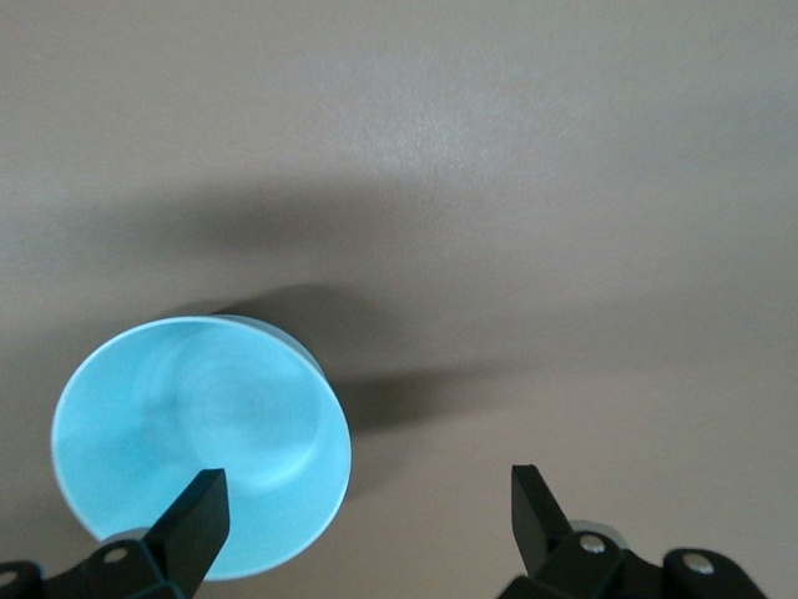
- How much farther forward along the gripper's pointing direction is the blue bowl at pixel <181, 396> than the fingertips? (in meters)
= 0.075
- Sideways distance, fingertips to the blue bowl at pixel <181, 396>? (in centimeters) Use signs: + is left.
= 9.7
